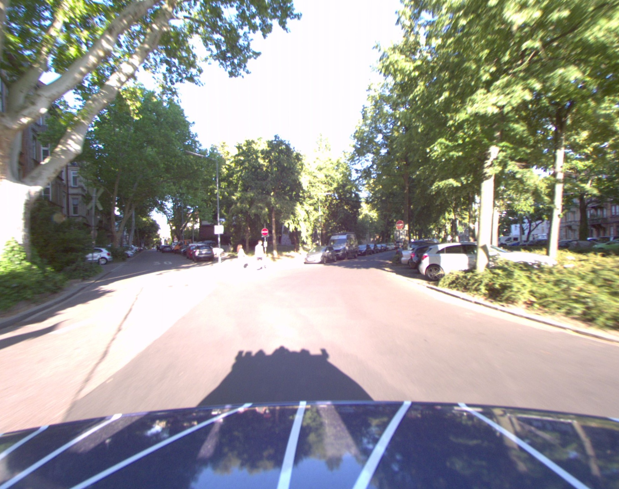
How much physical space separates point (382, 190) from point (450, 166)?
841 inches

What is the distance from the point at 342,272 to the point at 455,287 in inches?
285

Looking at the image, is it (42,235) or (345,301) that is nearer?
(345,301)

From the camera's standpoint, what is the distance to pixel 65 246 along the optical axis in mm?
13153

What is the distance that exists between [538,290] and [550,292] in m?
0.21

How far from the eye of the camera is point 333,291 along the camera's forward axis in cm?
981

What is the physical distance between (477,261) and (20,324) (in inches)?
453

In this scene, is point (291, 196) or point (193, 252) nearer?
point (193, 252)

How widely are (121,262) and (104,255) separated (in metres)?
2.83

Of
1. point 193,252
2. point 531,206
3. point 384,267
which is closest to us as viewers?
point 384,267

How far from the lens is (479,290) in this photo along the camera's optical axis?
8.35m

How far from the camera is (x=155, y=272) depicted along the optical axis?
18599 millimetres

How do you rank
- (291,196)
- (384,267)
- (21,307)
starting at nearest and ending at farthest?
(21,307)
(384,267)
(291,196)

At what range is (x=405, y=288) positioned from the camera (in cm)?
1033

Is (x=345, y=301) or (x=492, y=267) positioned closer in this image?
(x=345, y=301)

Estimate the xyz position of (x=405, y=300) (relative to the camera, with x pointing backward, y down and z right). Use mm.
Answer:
(-8332, 1497, 2576)

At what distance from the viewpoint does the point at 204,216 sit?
55.1m

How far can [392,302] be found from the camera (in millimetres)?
7919

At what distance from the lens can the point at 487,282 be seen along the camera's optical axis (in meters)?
8.07

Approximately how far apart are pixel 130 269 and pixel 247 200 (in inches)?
404

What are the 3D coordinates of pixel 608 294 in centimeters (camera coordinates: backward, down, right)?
(-588, 93, 559)

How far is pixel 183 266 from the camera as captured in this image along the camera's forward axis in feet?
77.2

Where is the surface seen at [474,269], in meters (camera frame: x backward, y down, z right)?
(-9.39, 0.74, 4.96)
